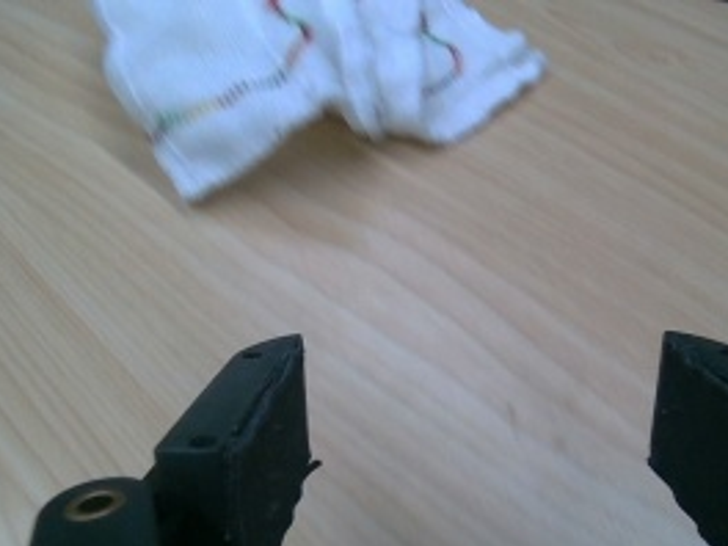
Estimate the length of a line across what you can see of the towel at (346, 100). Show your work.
True size ≈ 15.2 cm
Endpoints: (119, 100), (511, 100)
Size in the image = 511 - 119 = 392 px
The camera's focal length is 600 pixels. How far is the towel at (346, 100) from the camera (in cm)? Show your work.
Depth = focal length · true size / size in the image = 600 · 15.2 / 392 = 23.3 cm
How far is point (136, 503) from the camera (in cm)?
6.4
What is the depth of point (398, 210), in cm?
21.2
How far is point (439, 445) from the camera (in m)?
0.163
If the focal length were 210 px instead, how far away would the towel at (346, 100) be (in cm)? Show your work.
Depth = focal length · true size / size in the image = 210 · 15.2 / 392 = 8.1 cm
